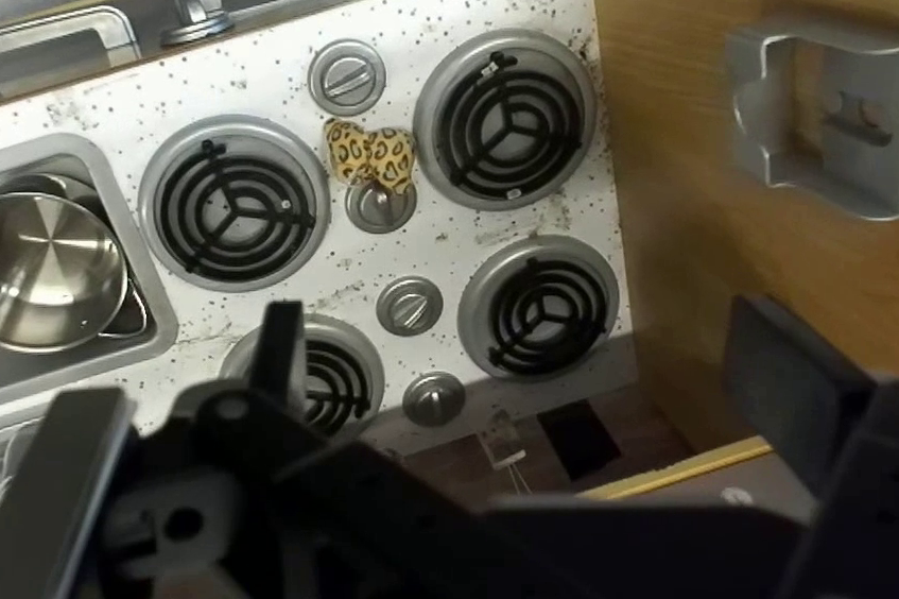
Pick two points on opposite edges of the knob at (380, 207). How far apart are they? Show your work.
True size ≈ 5.0 cm
Edges: (346, 201), (412, 213)
Size in pixels = √((412 - 346)² + (213 - 201)²) = 67 px
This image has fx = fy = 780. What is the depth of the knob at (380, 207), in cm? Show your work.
Depth = focal length · true size / size in pixels = 780 · 5.0 / 67 = 58.2 cm
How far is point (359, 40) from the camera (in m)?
0.522
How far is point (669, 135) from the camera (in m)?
0.497
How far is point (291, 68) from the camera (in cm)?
52.2
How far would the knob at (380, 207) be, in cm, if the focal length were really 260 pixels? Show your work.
Depth = focal length · true size / size in pixels = 260 · 5.0 / 67 = 19.4 cm
